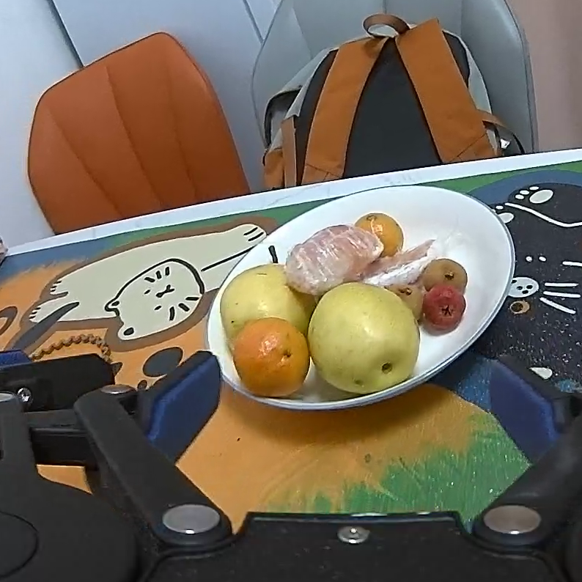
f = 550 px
Left or right: which direction should I push the bowl at (x=484, y=216) to widen its gap from the photo's centre line?
right
If the camera had to dodge the bowl at (x=484, y=216), which way should it dodge, right or left?
left
